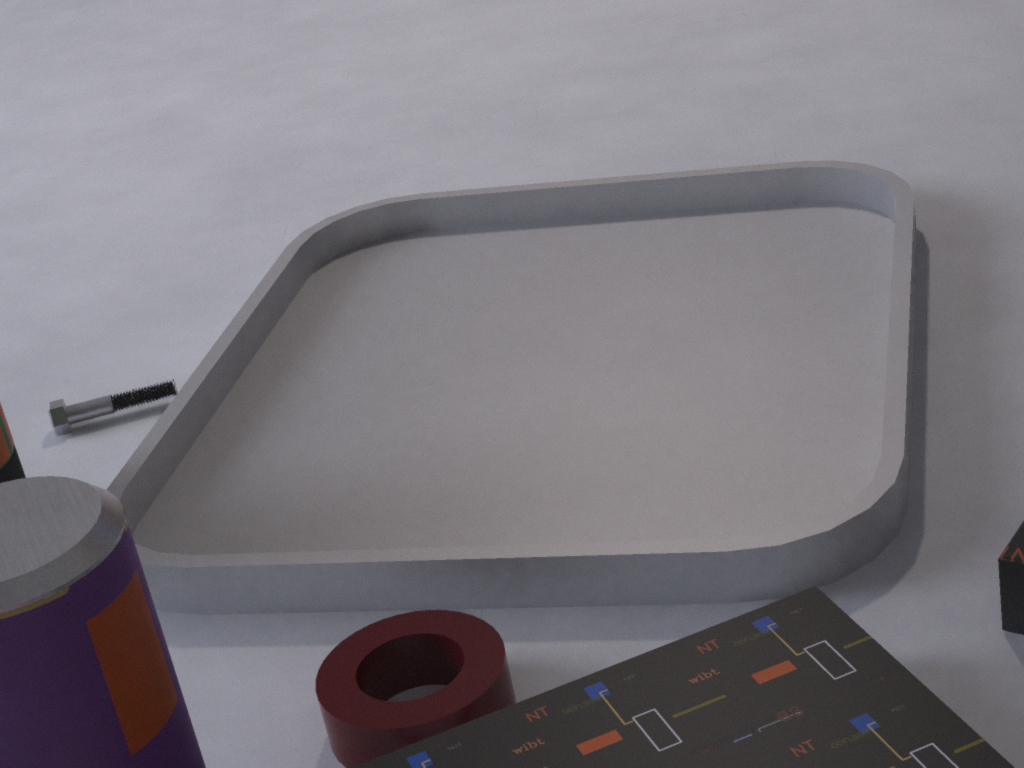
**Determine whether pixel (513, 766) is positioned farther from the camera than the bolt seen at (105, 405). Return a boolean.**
False

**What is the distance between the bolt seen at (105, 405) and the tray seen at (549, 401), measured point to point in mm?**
187

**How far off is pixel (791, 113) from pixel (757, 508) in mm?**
377

